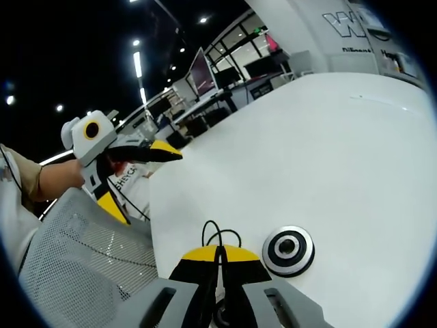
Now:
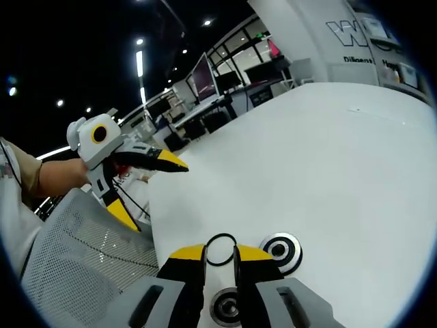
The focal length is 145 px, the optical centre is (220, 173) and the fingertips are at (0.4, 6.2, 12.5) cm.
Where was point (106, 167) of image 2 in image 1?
[100, 163]
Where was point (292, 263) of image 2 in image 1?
[304, 261]
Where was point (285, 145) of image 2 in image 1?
[288, 134]
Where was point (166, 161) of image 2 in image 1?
[159, 150]
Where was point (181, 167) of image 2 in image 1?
[174, 155]
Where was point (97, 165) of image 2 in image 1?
[91, 161]
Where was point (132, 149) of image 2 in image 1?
[125, 143]
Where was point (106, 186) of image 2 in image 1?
[98, 181]
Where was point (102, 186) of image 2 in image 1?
[94, 181]
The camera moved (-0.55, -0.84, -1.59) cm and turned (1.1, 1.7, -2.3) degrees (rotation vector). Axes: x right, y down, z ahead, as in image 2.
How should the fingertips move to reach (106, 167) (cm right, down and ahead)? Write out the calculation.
Same point in image 1: (100, 163)
Lens distortion: too large to triangulate
Depth ≈ 17.6 cm
Right of the camera ≈ -17.9 cm
Down from the camera ≈ -0.9 cm
Offset = (right, down, depth) − fingertips = (-17.9, -0.9, 17.6) − (0.4, 6.2, 12.5) = (-18.3, -7.1, 5.1) cm
Between the fingers? no
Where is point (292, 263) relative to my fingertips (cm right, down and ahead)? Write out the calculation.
Same point in image 1: (304, 261)
Lens distortion: too large to triangulate
Depth ≈ 9.6 cm
Right of the camera ≈ 6.2 cm
Down from the camera ≈ 7.9 cm
Offset = (right, down, depth) − fingertips = (6.2, 7.9, 9.6) − (0.4, 6.2, 12.5) = (5.8, 1.7, -2.9) cm
Between the fingers? no
